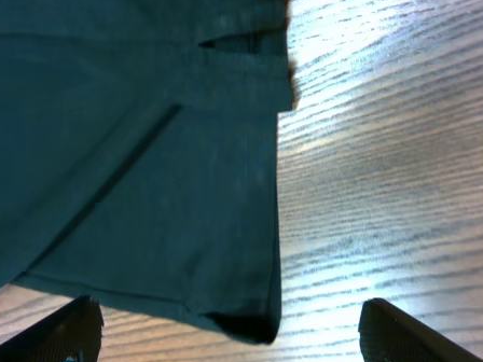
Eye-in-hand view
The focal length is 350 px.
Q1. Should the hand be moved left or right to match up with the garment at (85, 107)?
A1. left

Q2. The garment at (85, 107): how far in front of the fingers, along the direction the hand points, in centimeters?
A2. 13.7 centimeters

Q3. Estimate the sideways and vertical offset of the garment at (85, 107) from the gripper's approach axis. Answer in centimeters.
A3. 8.7 centimeters to the left, then 2.9 centimeters up

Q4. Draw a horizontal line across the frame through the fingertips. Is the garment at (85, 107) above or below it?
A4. above

